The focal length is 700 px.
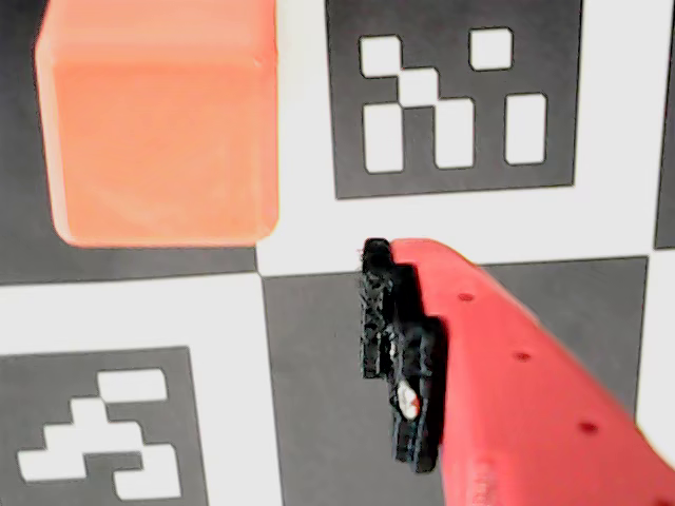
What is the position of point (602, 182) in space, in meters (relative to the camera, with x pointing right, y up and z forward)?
(0.029, 0.008, 0.083)

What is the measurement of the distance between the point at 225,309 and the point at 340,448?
0.027 metres

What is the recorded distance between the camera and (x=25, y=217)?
0.080m

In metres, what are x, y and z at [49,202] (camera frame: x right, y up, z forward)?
(-0.037, 0.006, 0.080)

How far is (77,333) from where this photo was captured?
87 mm

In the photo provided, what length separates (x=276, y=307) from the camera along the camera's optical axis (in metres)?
0.087

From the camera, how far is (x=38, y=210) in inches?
3.14

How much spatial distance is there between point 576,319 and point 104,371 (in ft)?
0.206

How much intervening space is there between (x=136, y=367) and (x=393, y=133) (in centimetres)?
4.5

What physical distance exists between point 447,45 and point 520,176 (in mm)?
18

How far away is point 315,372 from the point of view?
0.301ft

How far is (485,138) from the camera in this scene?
80mm

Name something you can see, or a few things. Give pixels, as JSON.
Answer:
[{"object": "orange cube", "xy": [159, 121]}]

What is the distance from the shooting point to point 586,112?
79 millimetres

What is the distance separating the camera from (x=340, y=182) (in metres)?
0.081
